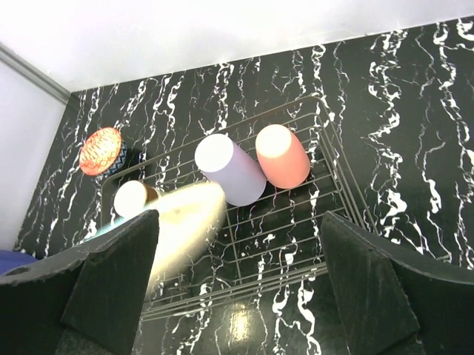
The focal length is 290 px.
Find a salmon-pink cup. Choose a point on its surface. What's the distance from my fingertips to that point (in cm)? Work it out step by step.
Where the fingertips would meet: pixel (236, 218), depth ≈ 14.9 cm
Salmon-pink cup: pixel (284, 160), depth ≈ 41.4 cm
Forward = object depth - fingertip depth = 41.4 - 14.9 = 26.5 cm
Right of the fingertips ≈ 6.5 cm
Down from the fingertips ≈ -4.8 cm
Total distance = √(forward² + right² + down²) = √(26.5² + 6.5² + (-4.8)²) = 27.7 cm
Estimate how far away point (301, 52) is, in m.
0.623
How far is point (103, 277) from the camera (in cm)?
9.1
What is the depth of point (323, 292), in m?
0.436
